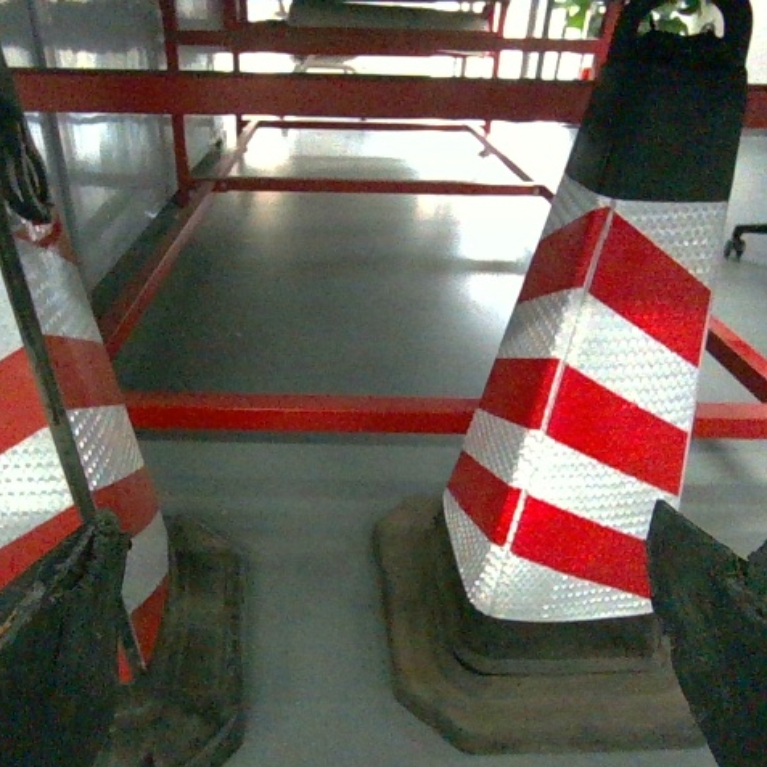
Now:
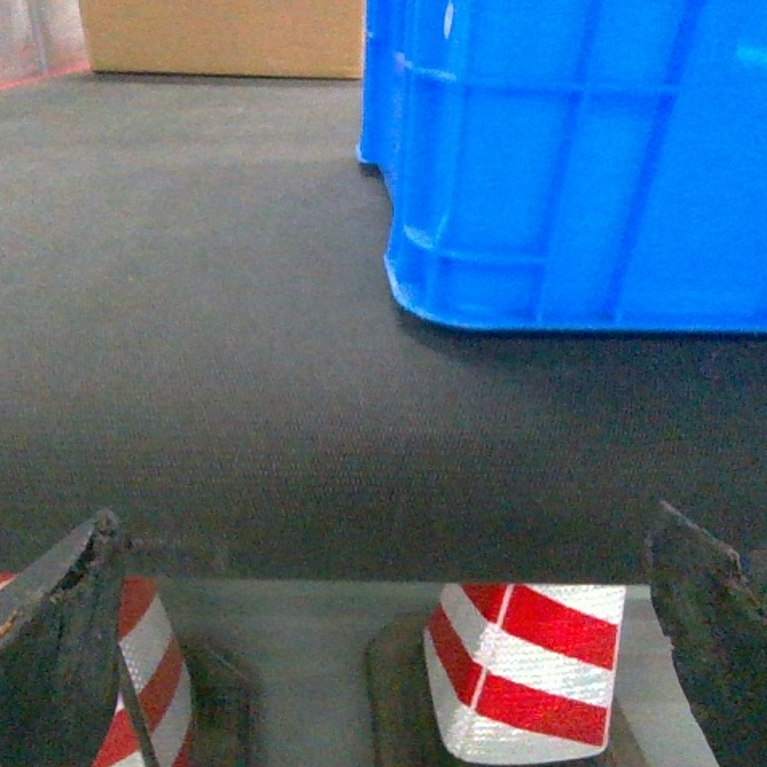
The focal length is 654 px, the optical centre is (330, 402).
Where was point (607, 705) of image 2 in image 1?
hidden
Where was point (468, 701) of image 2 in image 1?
[501, 540]
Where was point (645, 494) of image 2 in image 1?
out of view
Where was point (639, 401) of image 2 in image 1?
out of view
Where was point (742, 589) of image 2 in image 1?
on the gripper
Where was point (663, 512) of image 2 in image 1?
on the gripper
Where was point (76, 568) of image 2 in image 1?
on the gripper
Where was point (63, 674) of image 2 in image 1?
on the gripper
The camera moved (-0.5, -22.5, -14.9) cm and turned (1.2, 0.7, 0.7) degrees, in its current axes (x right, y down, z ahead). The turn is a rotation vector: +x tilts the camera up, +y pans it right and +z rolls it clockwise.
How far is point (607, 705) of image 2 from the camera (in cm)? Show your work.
Match in image 1: hidden, so can't triangulate
Depth by eye ~ 82.3 cm
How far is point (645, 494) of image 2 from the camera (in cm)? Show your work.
Match in image 1: out of view, so can't triangulate
Depth by eye ~ 20.2 cm
